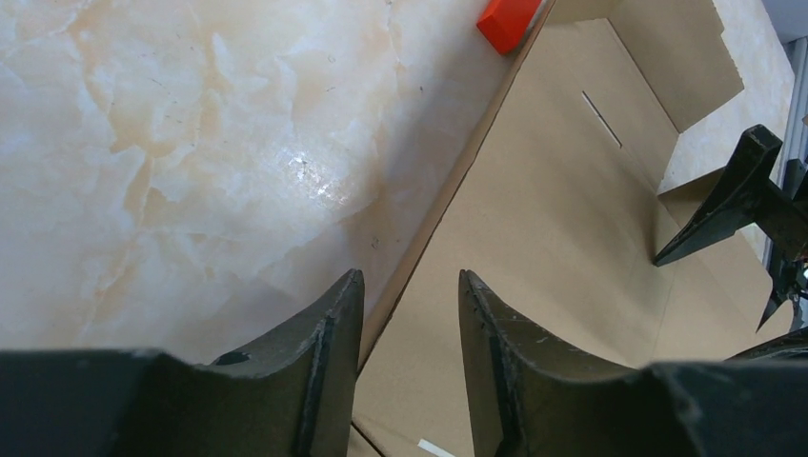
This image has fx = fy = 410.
1. Left or right of the gripper: the plain brown corrugated cardboard box at x=556, y=224?
Right
2. How far ahead of the fingertips, in the direction they point, is the plain brown corrugated cardboard box at x=556, y=224?
9.3 centimetres
